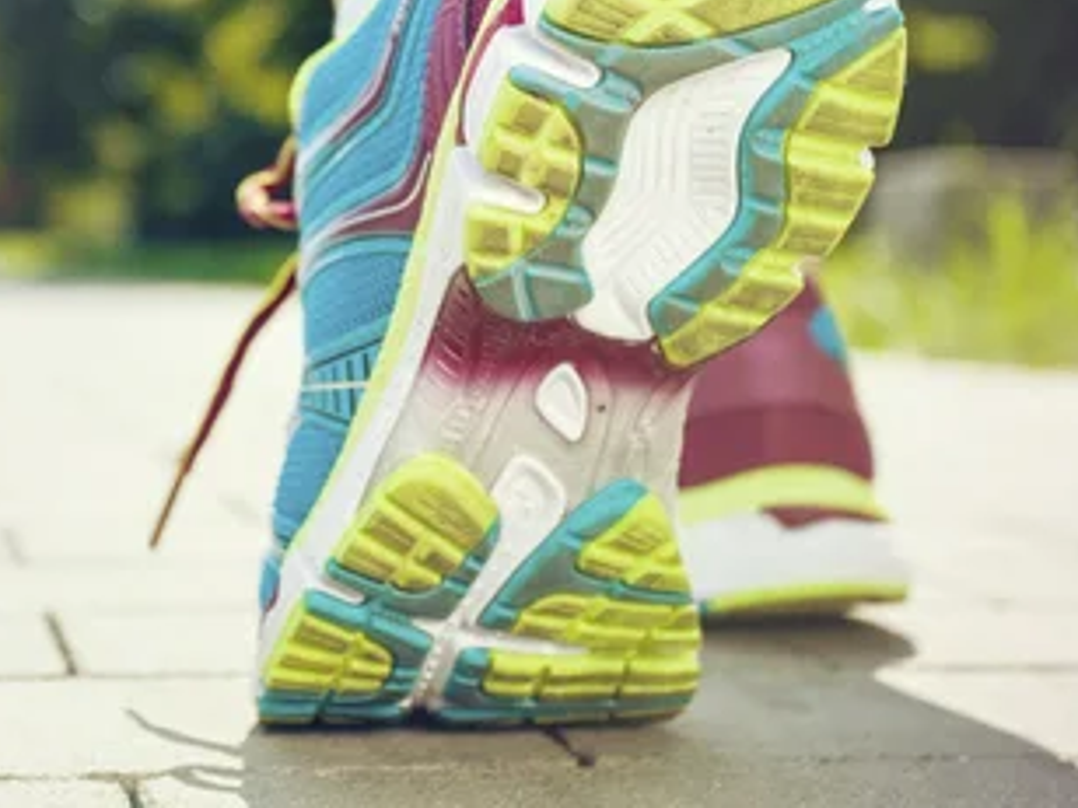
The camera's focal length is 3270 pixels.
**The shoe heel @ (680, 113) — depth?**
Roughly 68.9 centimetres.

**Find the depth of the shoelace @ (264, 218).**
It's about 83.3 centimetres away.

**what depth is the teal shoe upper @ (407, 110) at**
It's 73.2 centimetres away.

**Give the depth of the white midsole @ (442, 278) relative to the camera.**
71.1 centimetres or so.

